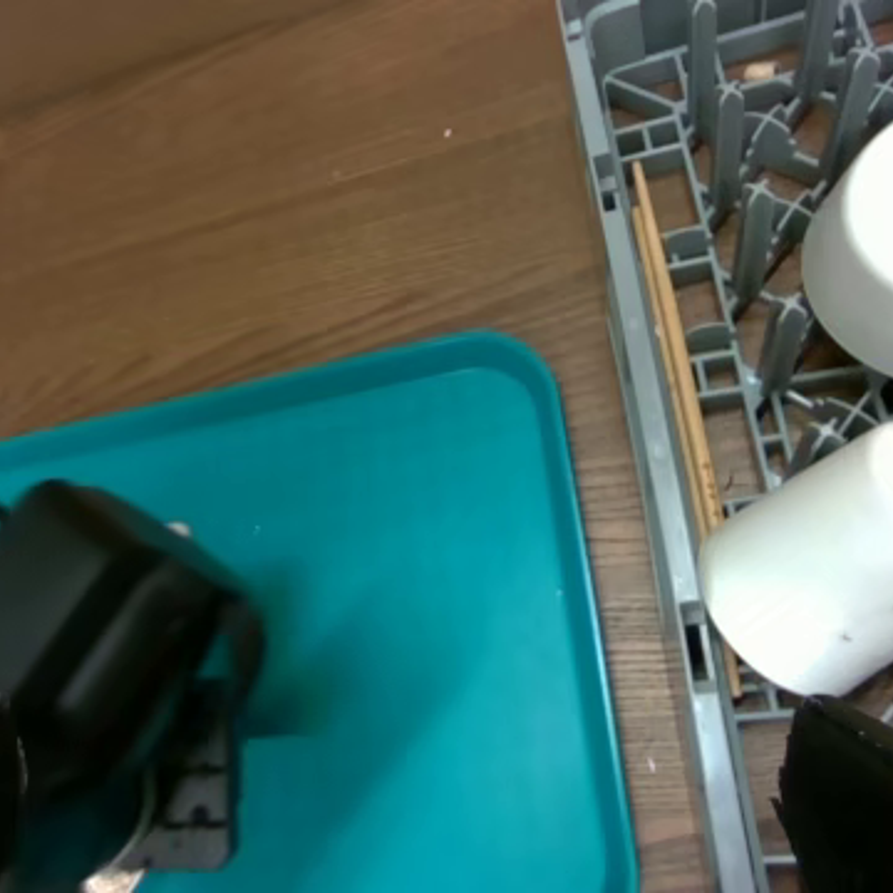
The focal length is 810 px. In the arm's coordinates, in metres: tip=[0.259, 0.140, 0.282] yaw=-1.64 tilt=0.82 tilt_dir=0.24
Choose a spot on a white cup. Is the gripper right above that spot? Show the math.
White cup: at (857, 559)
Going straight down, the gripper lands at: (601, 733)
Offset right in the image ~ 0.091 m
Offset up in the image ~ 0.051 m
Image right, in the arm's axes = (cos(yaw), sin(yaw)) = (cos(-1.64), sin(-1.64)) = (-0.069, -0.998)
Image up, in the arm's axes = (-sin(yaw), cos(yaw)) = (0.998, -0.069)
Move = offset right * image right + offset up * image up = 0.091 * (-0.069, -0.998) + 0.051 * (0.998, -0.069) = (0.045, -0.094) m
New position = tip + move = (0.259, 0.140) + (0.045, -0.094) = (0.304, 0.046) m
Distance to move = sqrt(0.045**2 + (-0.094)**2) = 0.104 m
Lined up (within 0.02 m)? 0.104 >= 0.02, so no
